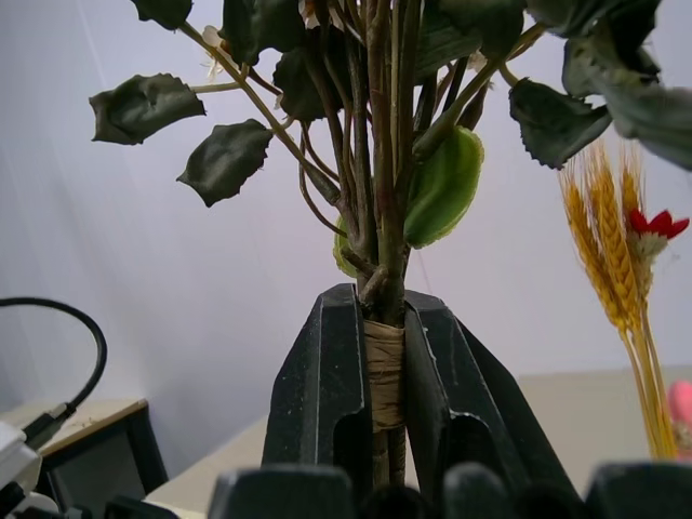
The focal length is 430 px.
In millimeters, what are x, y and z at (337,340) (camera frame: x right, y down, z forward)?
(0, 14, 72)

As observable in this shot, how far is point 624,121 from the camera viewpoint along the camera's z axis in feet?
0.26

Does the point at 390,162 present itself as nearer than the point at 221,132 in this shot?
Yes

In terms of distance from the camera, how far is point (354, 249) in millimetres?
96

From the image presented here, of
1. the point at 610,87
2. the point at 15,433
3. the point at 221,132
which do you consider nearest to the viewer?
the point at 610,87

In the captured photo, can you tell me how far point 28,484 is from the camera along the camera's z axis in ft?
0.63

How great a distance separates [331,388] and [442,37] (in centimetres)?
7.2

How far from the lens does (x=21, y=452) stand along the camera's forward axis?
19.2cm

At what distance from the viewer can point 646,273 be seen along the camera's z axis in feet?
0.74

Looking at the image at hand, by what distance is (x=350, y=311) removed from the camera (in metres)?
0.08

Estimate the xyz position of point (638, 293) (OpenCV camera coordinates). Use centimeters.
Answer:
(15.9, 1.8, 22.4)

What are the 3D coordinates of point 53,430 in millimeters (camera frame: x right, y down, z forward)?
(-147, 88, 216)

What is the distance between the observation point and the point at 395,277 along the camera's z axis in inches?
3.54

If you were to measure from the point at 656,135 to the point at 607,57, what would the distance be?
0.02m

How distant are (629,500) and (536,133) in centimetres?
8.8

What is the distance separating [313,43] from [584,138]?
0.217 feet

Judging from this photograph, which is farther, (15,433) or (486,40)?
(15,433)

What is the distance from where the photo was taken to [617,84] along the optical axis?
7.7 cm

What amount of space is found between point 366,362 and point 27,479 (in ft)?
0.68

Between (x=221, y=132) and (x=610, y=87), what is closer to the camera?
(x=610, y=87)

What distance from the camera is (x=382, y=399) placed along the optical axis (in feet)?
0.26

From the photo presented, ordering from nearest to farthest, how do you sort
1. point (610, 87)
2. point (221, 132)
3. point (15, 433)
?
1. point (610, 87)
2. point (221, 132)
3. point (15, 433)
